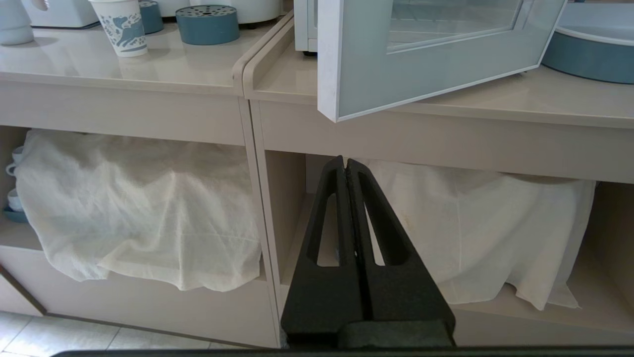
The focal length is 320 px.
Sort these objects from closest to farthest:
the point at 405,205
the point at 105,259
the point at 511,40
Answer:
1. the point at 511,40
2. the point at 405,205
3. the point at 105,259

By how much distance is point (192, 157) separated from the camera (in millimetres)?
811

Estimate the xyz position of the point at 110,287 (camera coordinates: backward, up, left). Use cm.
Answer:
(-91.8, -30.5, 59.3)

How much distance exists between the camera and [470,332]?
2.614ft

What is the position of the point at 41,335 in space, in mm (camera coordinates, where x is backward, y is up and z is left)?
(-1078, -520, 924)

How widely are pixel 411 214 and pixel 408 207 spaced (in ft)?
0.071

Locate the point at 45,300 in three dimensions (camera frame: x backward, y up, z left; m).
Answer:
(-1.046, -0.391, 0.885)

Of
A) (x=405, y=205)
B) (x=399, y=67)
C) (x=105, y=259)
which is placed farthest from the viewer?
(x=105, y=259)

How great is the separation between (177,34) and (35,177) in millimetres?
556

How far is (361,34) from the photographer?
313mm

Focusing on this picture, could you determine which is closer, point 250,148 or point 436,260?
point 250,148

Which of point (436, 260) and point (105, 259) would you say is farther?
point (105, 259)

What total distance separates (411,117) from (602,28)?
627 millimetres

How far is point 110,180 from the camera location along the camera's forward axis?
79.3cm

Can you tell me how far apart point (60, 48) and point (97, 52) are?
90 mm

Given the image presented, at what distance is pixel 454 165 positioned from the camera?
0.506 metres

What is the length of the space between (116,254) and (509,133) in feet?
2.979

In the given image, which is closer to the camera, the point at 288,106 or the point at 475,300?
the point at 288,106

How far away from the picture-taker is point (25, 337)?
1.074 meters

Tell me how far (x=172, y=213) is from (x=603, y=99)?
0.840m

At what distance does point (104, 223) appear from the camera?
0.853 m

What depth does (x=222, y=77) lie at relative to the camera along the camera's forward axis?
0.498 meters

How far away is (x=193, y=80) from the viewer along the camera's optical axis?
0.491 meters
